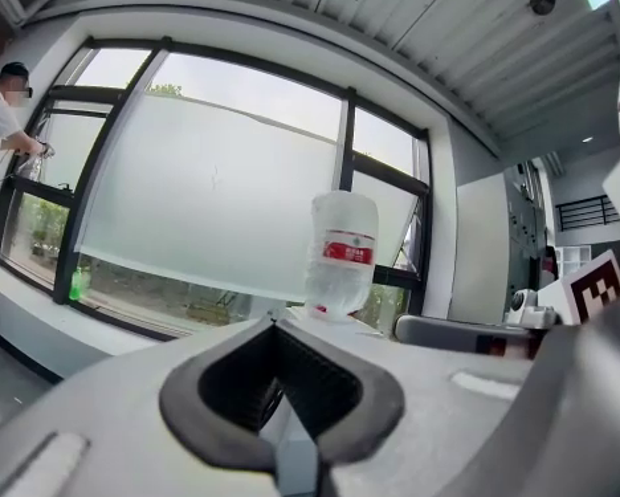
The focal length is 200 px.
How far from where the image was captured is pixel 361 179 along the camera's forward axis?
4.869 ft

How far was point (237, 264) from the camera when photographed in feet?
3.810

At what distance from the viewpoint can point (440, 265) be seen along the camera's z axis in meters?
1.508

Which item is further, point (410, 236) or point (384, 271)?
point (410, 236)

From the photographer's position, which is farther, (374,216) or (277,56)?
(277,56)

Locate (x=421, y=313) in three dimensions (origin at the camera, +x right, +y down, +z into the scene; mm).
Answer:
(925, 543, 1581)

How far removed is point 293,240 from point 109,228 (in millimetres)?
1191

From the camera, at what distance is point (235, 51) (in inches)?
41.26

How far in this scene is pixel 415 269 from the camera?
1.664m

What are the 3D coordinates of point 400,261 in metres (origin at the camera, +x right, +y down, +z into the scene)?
(0.771, 0.122, 1.685)

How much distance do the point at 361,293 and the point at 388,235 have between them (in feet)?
3.503

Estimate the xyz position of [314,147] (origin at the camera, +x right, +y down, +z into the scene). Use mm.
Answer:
(51, -727, 1345)

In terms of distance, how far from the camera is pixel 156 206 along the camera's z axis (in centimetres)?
96.5

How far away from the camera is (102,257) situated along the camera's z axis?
2.723 feet

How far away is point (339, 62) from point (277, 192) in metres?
1.137

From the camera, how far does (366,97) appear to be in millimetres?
1475

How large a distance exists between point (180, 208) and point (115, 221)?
0.440m

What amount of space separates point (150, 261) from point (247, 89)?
4.620 feet

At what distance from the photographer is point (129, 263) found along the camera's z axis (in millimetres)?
904

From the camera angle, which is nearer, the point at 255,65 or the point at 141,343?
the point at 141,343

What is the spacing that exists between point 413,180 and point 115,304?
95.87 inches

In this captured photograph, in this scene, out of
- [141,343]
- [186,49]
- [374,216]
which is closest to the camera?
[374,216]

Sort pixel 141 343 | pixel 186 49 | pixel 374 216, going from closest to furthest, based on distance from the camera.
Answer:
pixel 374 216 < pixel 141 343 < pixel 186 49
